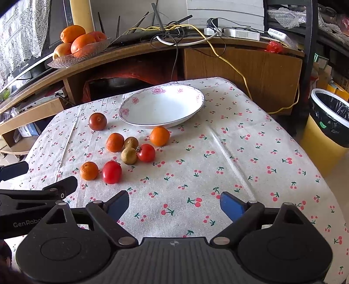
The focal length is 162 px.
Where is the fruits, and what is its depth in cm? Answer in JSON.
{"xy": [111, 172], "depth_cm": 21.5}
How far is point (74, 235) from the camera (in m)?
0.05
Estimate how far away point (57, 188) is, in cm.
12.1
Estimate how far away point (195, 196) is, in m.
0.20
